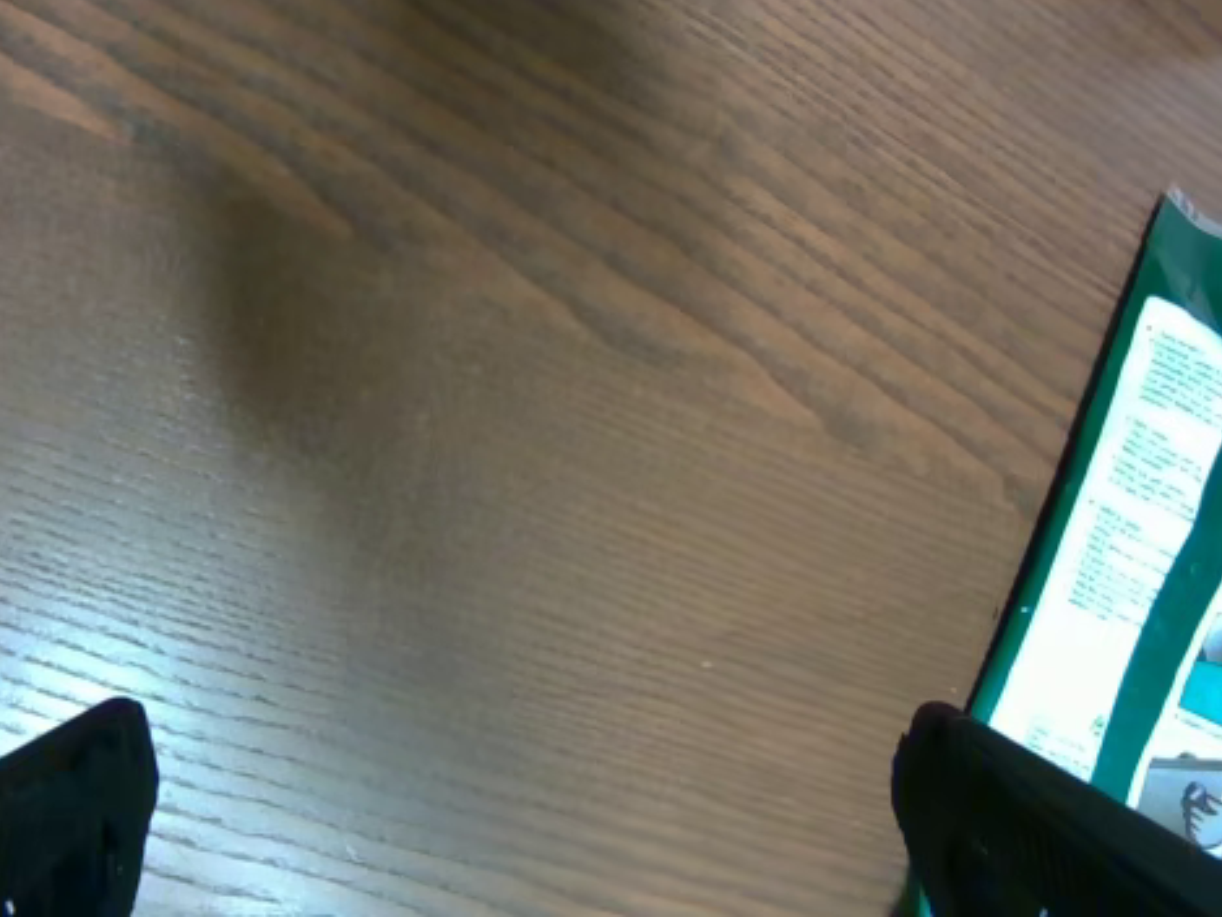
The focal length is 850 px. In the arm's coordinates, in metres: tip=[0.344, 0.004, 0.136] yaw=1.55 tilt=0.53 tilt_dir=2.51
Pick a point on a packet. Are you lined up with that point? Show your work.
Packet: at (1199, 470)
Going straight down, the gripper lands at: (349, 551)
Gap right in the image ~ 0.312 m
Gap up in the image ~ 0.020 m
Image right, in the arm's axes = (cos(yaw), sin(yaw)) = (cos(1.55), sin(1.55)) = (0.021, 1.000)
Image up, in the arm's axes = (-sin(yaw), cos(yaw)) = (-1.000, 0.021)
Move = gap right * image right + gap up * image up = 0.312 * (0.021, 1.000) + 0.020 * (-1.000, 0.021) = (-0.013, 0.312) m
Target = tip + move = (0.344, 0.004) + (-0.013, 0.312) = (0.331, 0.316) m
Distance to move = sqrt((-0.013)**2 + 0.312**2) = 0.312 m
Lined up (within 0.02 m)? 0.312 >= 0.02, so no
